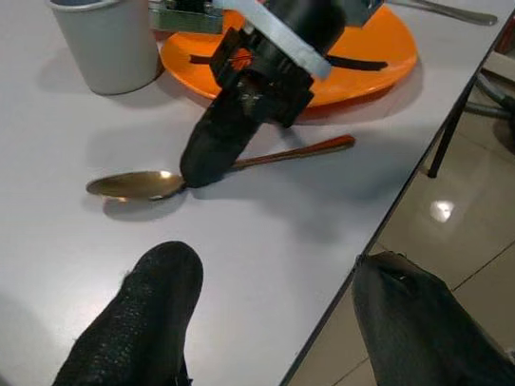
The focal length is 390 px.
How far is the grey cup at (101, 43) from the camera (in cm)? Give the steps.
Physical size ≈ 7.3 cm
Edges: (70, 50), (153, 32)
Apparent size = sqrt((153 - 70)^2 + (50 - 32)^2) = 85 px
Distance = focal length * physical size / apparent size = 390 * 7.3 / 85 = 33.5 cm
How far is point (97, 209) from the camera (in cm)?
27.9
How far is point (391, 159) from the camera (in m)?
0.282
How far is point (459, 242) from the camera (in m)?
1.000
